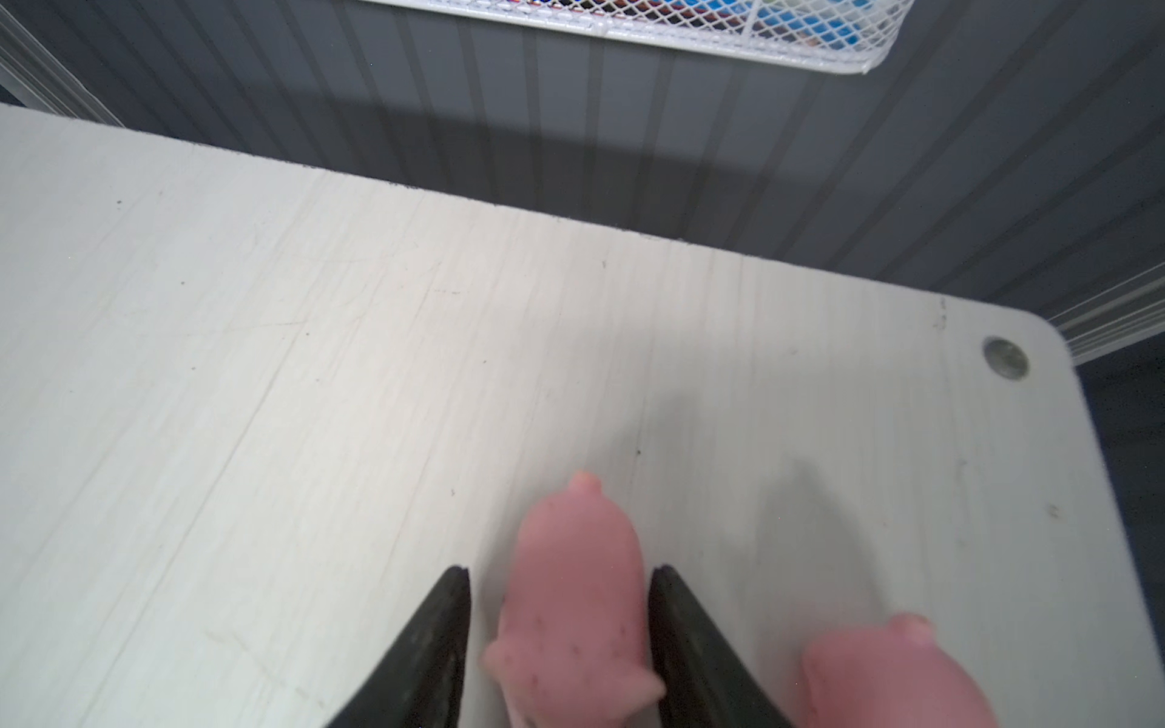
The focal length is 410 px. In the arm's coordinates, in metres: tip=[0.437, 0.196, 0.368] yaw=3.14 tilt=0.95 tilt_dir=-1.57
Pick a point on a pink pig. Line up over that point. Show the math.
Pink pig: pixel (577, 568)
Spot straight below the gripper: (557, 588)
Error right in the picture ~ 0.004 m
Error up in the picture ~ 0.004 m
Picture right, in the arm's axes = (cos(yaw), sin(yaw)) = (cos(3.14), sin(3.14)) = (-1.000, 0.002)
Picture up, in the arm's axes = (-sin(yaw), cos(yaw)) = (-0.002, -1.000)
Move = error right * picture right + error up * picture up = 0.004 * (-1.000, 0.002) + 0.004 * (-0.002, -1.000) = (-0.004, -0.004) m
New position = tip + move = (0.437, 0.196) + (-0.004, -0.004) = (0.433, 0.192) m
Distance to move = sqrt((-0.004)**2 + (-0.004)**2) = 0.006 m
Lined up already (within 0.02 m)? 0.006 < 0.02, so yes
